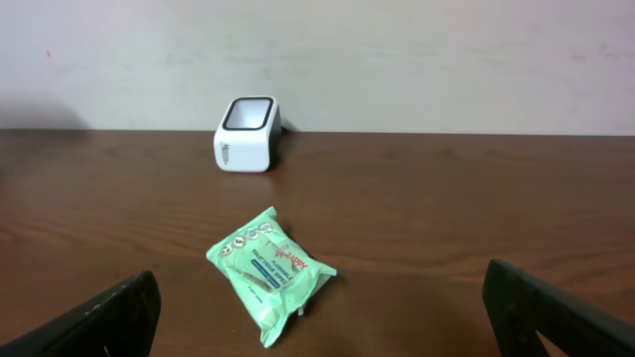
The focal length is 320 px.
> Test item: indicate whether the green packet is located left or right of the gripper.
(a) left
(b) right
a
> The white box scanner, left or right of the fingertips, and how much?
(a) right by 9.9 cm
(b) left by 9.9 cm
b
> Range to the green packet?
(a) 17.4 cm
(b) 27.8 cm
b
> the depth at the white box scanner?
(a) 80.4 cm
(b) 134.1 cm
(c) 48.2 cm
c
